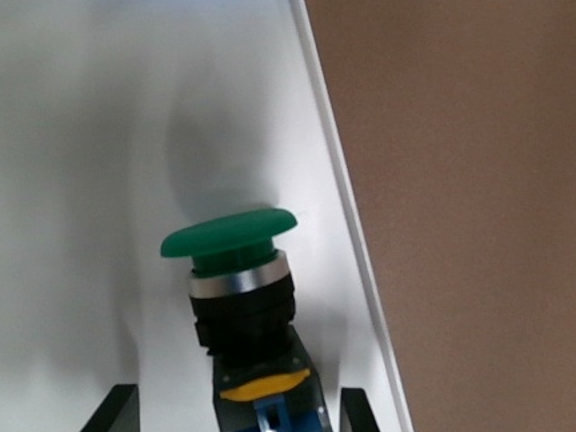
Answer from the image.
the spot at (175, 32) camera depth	6.8 in
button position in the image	(246, 343)
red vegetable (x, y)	no red vegetable visible
